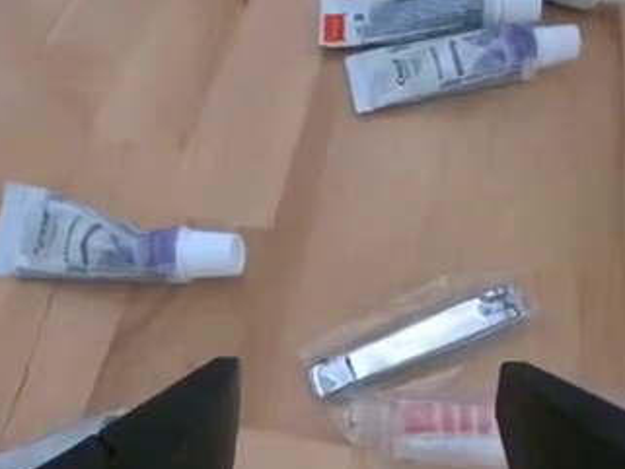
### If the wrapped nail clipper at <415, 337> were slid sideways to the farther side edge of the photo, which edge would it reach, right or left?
left

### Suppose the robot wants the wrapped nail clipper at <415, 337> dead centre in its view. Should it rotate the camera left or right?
right

